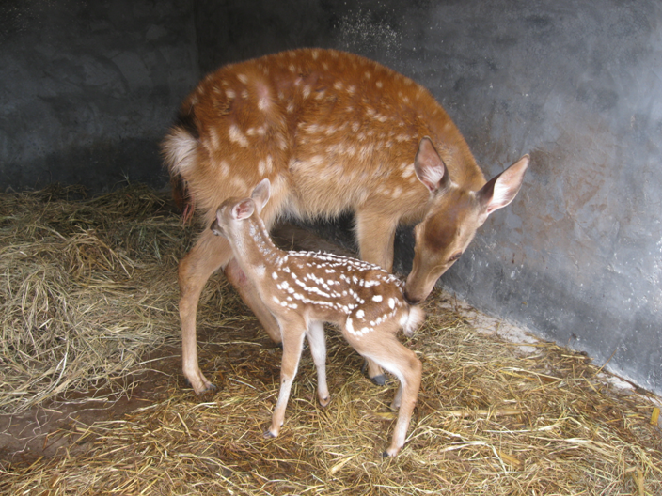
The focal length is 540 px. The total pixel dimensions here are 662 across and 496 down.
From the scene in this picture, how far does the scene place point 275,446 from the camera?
2.81 metres

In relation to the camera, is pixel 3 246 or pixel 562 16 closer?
pixel 562 16

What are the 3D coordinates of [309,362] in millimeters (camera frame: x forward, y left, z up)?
(3545, 138, -747)

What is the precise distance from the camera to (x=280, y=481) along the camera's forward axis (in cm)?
259

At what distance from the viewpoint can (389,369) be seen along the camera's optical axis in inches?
107

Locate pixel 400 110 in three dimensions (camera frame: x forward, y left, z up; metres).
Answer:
(3.54, -0.45, 0.90)

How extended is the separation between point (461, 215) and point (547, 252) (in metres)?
1.10

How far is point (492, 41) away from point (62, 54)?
435cm

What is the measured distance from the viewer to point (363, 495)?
8.30 feet

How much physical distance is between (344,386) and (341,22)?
3062 millimetres

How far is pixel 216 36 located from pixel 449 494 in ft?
17.4

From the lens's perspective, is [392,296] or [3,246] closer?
[392,296]

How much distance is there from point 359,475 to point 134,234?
10.5ft

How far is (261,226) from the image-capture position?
2.85 m

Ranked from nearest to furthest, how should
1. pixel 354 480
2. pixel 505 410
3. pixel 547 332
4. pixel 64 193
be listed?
pixel 354 480 < pixel 505 410 < pixel 547 332 < pixel 64 193

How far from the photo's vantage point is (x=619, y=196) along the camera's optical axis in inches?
126

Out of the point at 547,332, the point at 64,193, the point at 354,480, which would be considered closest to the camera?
the point at 354,480

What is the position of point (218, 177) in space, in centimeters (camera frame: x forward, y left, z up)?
(335, 69, 44)

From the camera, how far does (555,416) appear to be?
308 centimetres

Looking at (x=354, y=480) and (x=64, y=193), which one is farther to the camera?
(x=64, y=193)

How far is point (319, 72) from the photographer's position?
3.57 m

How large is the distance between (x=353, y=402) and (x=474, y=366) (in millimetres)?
882

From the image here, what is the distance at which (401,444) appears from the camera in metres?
2.76
